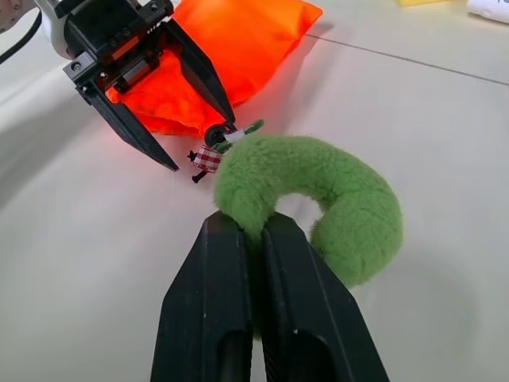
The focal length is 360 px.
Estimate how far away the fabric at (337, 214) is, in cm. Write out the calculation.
True size ≈ 4.8 cm
Edge pixels: (223, 162), (400, 243)
Size in pixels = √((400 − 223)² + (243 − 162)²) = 195 px
Distance = focal length × true size / size in pixels = 360 × 4.8 / 195 = 8.9 cm
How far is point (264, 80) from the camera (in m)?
0.281
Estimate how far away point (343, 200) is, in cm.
9.0
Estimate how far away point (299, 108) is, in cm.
26.9
